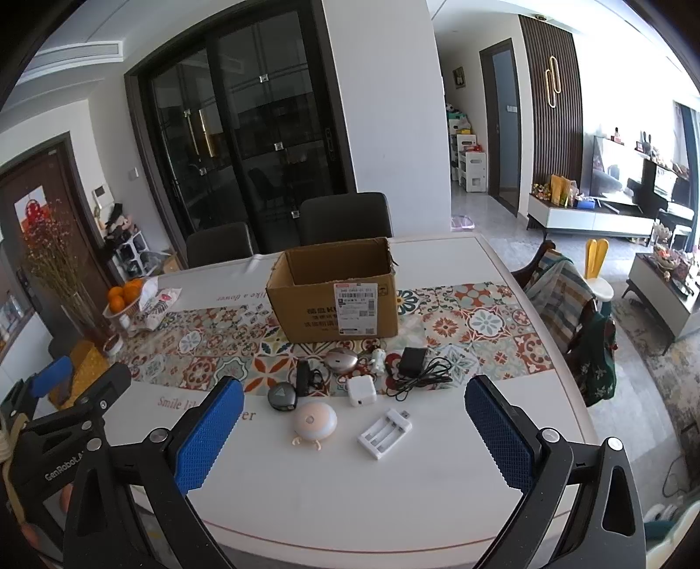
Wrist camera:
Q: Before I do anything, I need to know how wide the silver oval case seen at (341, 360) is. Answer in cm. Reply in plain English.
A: Side to side, the width of the silver oval case seen at (341, 360) is about 5.5 cm.
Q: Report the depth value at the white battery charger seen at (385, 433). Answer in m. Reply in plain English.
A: Relative to the camera, the white battery charger seen at (385, 433) sits at a depth of 0.384 m.
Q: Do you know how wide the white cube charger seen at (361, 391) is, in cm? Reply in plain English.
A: The white cube charger seen at (361, 391) is roughly 4.6 cm across.
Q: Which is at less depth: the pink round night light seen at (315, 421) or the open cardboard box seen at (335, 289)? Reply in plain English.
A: From the camera's viewpoint, the closer of the pink round night light seen at (315, 421) and the open cardboard box seen at (335, 289) is the pink round night light.
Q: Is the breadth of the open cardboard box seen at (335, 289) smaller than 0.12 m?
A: no
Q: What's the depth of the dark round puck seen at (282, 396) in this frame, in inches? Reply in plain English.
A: Looking through the camera, the dark round puck seen at (282, 396) is about 17.2 in away.
